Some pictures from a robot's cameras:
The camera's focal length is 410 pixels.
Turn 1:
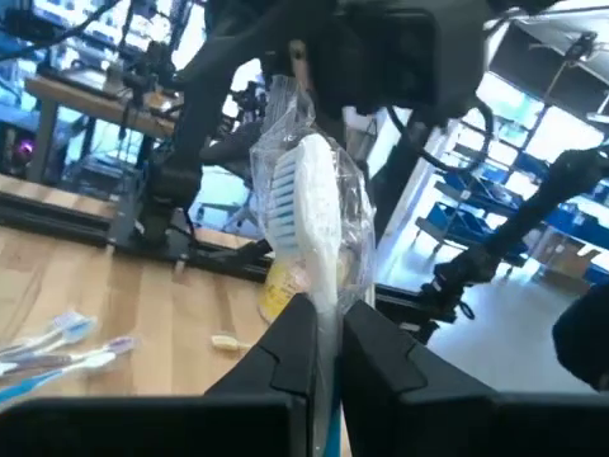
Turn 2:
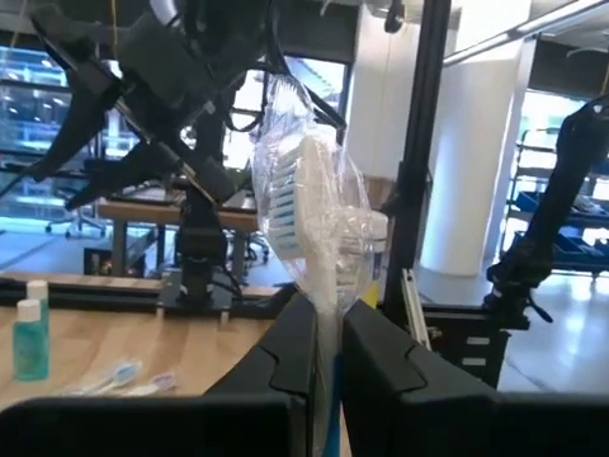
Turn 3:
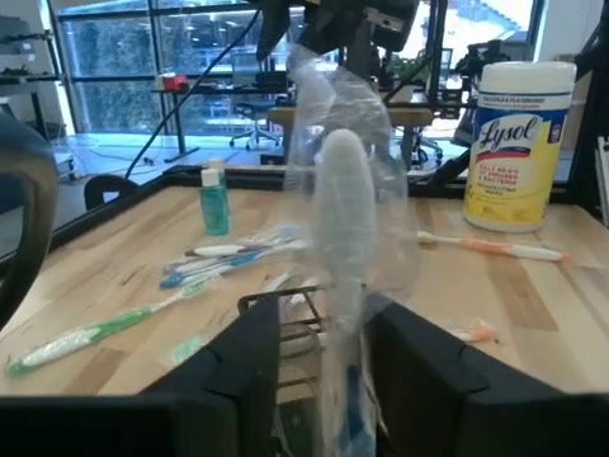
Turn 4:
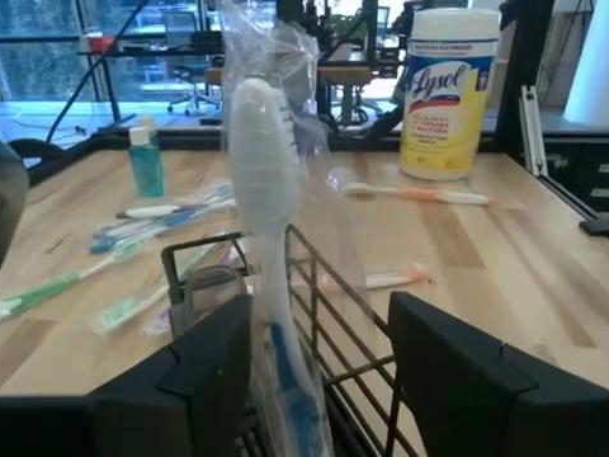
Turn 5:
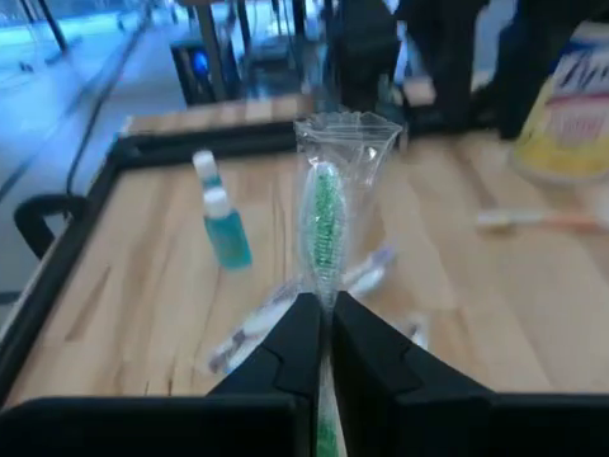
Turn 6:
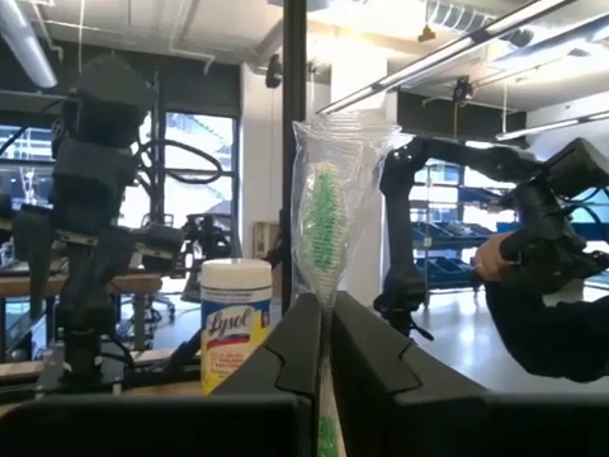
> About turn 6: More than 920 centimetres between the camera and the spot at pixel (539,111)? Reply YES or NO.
NO
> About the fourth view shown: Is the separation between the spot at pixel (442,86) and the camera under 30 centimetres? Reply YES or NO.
NO
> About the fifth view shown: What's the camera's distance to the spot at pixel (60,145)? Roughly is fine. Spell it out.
two hundred sixty centimetres
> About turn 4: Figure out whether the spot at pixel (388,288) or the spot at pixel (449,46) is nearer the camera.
the spot at pixel (388,288)
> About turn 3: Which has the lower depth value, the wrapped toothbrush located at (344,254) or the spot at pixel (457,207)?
the wrapped toothbrush located at (344,254)
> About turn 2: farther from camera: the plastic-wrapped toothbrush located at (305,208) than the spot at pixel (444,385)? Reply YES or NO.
YES
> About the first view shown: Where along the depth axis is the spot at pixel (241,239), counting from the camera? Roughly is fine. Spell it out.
eighty-six centimetres
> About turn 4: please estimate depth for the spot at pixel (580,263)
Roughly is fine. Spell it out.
thirty-nine centimetres
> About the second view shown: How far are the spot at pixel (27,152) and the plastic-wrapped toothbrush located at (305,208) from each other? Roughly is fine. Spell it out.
five hundred nineteen centimetres
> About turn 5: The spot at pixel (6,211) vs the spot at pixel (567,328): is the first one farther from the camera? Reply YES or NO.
YES
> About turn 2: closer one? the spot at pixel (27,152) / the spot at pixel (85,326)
the spot at pixel (85,326)
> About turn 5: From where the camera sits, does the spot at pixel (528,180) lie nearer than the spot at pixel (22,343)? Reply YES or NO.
NO
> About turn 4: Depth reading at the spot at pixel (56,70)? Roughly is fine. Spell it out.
four hundred seventy-three centimetres
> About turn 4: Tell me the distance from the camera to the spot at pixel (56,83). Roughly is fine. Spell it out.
four hundred seventy-nine centimetres
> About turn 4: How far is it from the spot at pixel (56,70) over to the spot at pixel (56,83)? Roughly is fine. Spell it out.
fifteen centimetres
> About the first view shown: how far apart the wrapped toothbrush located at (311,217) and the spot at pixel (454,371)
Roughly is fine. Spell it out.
five centimetres
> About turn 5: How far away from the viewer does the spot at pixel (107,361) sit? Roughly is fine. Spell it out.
thirty-six centimetres
